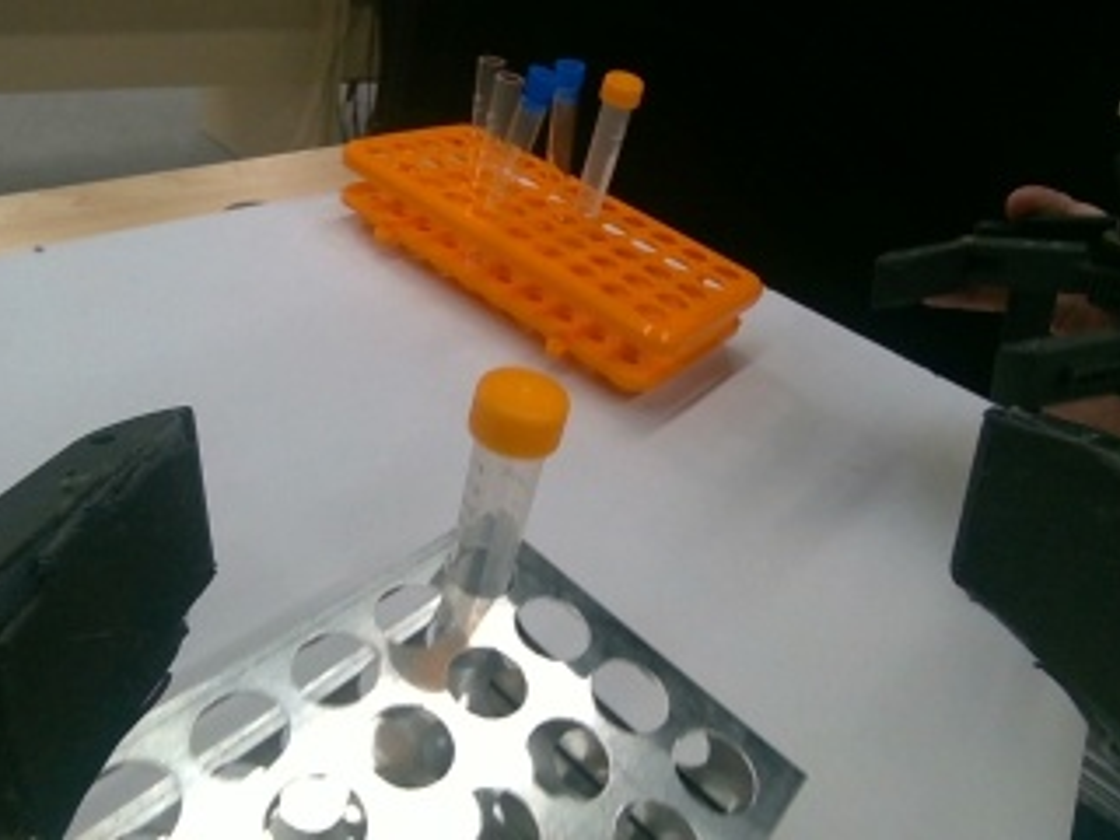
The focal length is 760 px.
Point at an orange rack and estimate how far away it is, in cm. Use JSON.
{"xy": [631, 299], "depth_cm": 38.8}
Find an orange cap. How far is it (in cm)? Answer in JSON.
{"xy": [519, 411], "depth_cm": 15.9}
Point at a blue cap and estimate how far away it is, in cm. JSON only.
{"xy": [568, 68], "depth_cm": 41.5}
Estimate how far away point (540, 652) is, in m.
0.186
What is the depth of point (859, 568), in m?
0.339
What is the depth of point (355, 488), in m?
0.310
